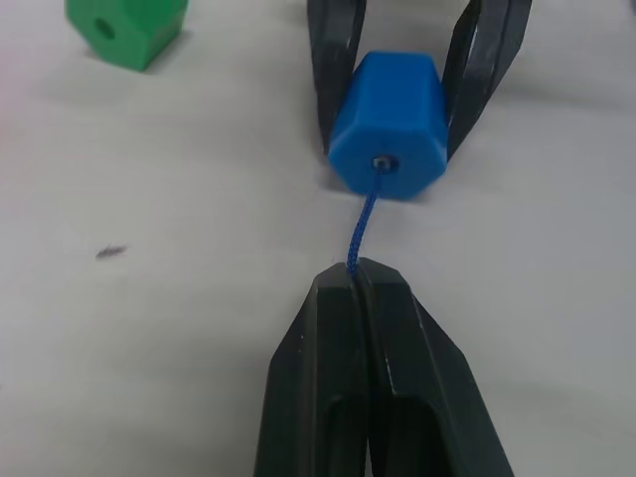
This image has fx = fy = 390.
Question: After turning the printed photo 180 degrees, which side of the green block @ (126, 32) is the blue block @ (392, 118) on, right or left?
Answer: left

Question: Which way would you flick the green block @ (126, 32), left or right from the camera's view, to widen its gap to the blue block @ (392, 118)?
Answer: left

